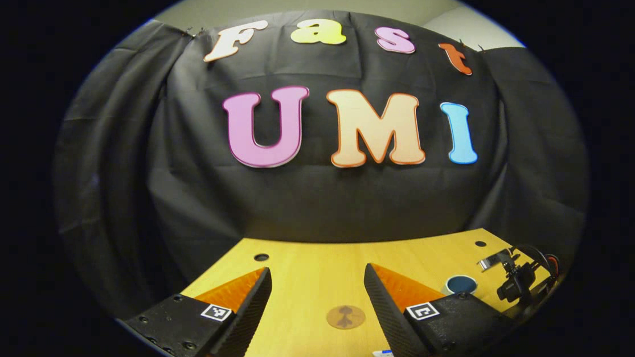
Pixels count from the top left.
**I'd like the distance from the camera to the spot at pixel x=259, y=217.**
That's 654 millimetres.

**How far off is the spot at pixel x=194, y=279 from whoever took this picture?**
I'd estimate 637 millimetres.

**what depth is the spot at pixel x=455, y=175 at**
It's roughly 591 millimetres from the lens.

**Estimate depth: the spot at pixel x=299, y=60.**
581 millimetres from the camera.

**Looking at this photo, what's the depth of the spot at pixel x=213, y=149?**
597 millimetres, roughly.

